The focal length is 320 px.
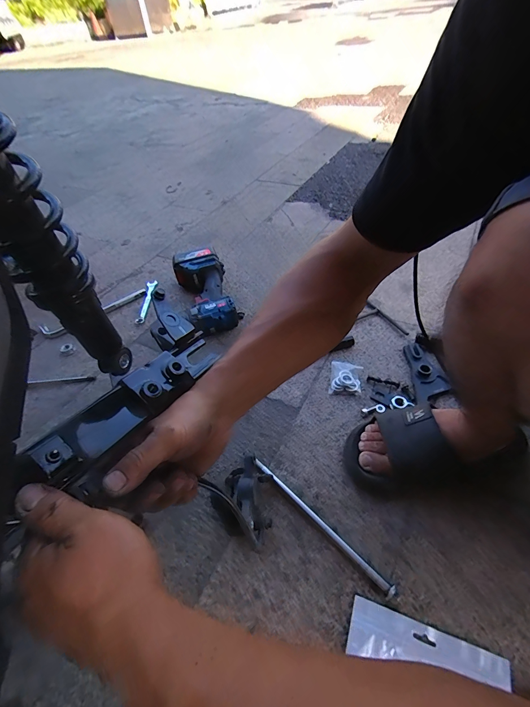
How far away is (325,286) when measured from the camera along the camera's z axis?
0.32 meters

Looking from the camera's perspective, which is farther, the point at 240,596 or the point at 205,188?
the point at 205,188

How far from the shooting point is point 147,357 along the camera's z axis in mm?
680

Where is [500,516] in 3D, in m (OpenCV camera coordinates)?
(0.314, 0.217, 0.430)

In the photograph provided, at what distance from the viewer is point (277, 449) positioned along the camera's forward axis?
0.52 m

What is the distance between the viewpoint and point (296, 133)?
5.383ft

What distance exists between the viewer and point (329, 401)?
0.57 m

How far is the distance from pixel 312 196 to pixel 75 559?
119.0cm

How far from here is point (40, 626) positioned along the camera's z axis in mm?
173

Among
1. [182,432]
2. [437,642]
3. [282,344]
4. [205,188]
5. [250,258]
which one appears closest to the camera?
[182,432]

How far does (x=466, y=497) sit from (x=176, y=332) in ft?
1.47

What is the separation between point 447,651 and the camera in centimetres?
34.8

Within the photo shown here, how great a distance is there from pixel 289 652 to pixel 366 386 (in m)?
0.48

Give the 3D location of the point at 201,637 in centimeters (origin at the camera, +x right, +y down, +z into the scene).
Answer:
(-3.0, 13.3, 15.2)

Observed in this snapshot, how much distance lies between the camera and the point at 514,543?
408 mm

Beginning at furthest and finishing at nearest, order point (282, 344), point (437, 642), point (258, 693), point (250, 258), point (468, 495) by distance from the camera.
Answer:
point (250, 258) > point (468, 495) > point (437, 642) > point (282, 344) > point (258, 693)

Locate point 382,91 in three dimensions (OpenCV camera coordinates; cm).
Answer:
(70.1, -155.5, 192.5)

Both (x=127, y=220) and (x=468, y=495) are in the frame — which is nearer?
(x=468, y=495)

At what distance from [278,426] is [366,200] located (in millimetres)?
374

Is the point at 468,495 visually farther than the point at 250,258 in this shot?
No

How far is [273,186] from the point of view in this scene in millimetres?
1235

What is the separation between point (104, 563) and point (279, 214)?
1077 mm

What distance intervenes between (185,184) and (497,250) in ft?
4.47
